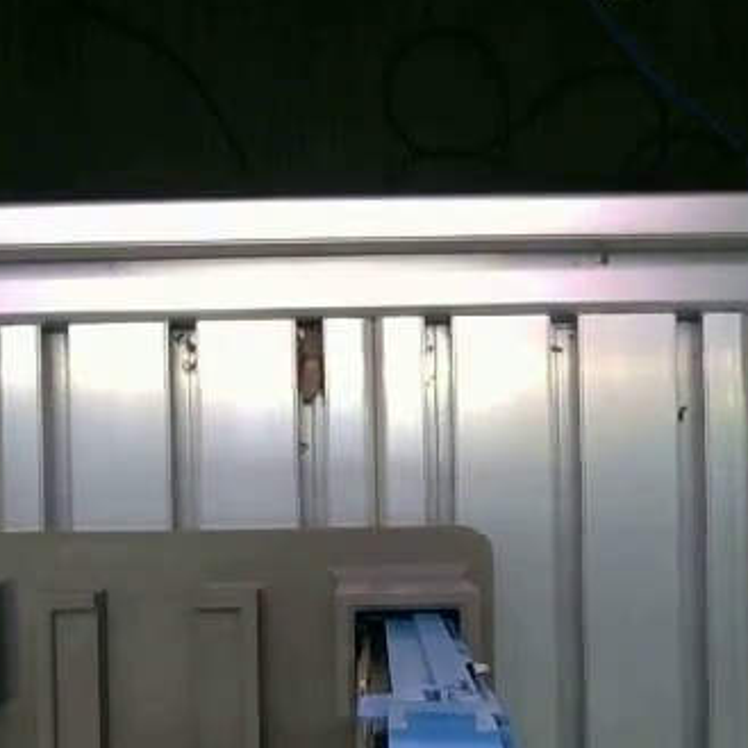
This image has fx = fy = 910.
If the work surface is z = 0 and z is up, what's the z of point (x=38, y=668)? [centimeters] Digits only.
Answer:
1.7
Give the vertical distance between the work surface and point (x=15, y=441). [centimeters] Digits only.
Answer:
0.0
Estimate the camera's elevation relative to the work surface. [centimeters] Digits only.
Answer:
28.3
